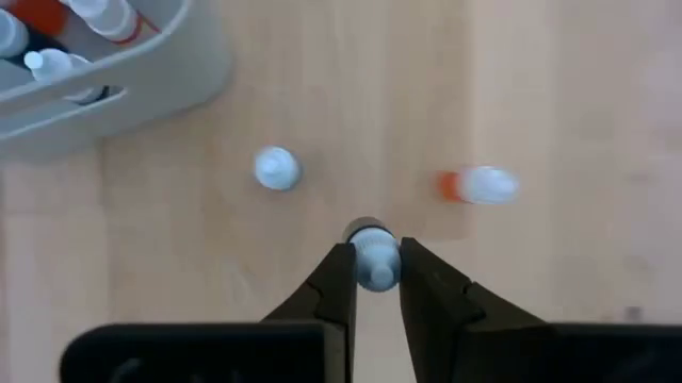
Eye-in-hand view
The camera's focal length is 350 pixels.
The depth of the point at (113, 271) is 7 inches.
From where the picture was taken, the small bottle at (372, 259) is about 4 inches away.
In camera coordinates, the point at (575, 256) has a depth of 7 inches.
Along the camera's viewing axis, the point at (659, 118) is 7 inches out.
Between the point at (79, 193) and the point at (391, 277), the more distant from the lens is the point at (79, 193).
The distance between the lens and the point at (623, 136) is 7 inches.
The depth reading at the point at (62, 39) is 6 inches.
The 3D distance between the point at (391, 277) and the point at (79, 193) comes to 6 inches.
